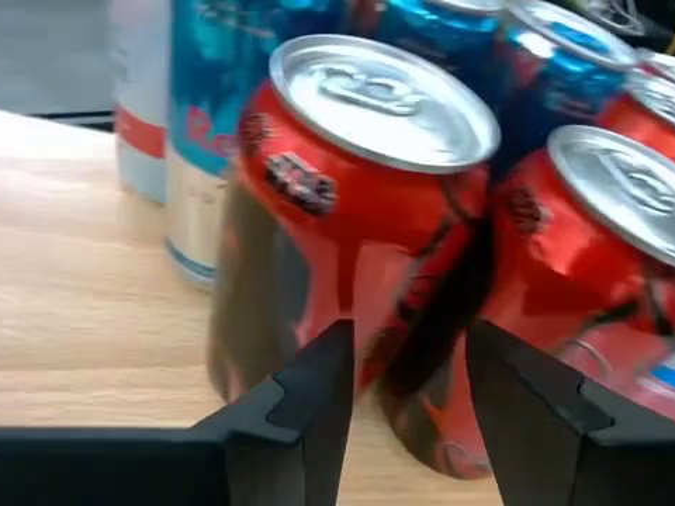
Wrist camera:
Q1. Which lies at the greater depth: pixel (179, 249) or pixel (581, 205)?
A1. Pixel (179, 249)

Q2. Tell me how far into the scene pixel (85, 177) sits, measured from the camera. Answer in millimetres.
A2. Roughly 234 millimeters

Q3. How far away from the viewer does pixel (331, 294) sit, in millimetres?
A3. Roughly 112 millimeters

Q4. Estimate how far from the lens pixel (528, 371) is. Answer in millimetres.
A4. Roughly 74 millimeters

